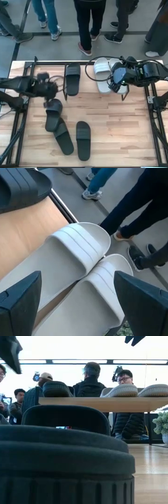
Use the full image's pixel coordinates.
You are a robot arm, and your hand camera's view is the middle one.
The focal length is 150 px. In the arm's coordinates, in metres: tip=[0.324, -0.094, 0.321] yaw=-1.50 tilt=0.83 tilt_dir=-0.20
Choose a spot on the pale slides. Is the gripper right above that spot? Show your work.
Pale slides: pixel (68, 256)
Where the gripper would land: (46, 302)
Error right in the image ≈ 0.034 m
Error up in the image ≈ 0.082 m
Image right, in the arm's axes = (cos(yaw), sin(yaw)) = (cos(-1.50), sin(-1.50)) = (0.071, -0.997)
Image up, in the arm's axes = (-sin(yaw), cos(yaw)) = (0.997, 0.071)
Move = error right × image right + error up × image up = 0.034 × (0.071, -0.997) + 0.082 × (0.997, 0.071) = (0.084, -0.028) m
Goal = tip + move = (0.324, -0.094) + (0.084, -0.028) = (0.408, -0.122) m
Distance to move = √(0.084² + (-0.028)²) = 0.089 m
Lined up (within 0.02 m)? 0.089 ≥ 0.02, so no
